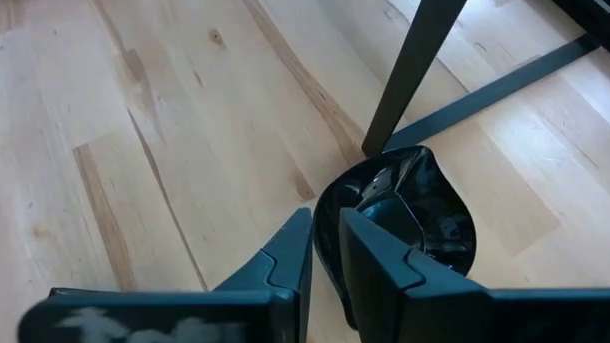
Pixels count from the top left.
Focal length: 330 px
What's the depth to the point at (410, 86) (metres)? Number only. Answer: 0.140
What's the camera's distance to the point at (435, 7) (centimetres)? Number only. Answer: 10.7
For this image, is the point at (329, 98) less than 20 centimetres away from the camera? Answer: Nope
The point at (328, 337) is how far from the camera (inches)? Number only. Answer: 7.3
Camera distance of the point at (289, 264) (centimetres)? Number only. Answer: 6.8
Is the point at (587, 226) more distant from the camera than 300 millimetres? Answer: Nope
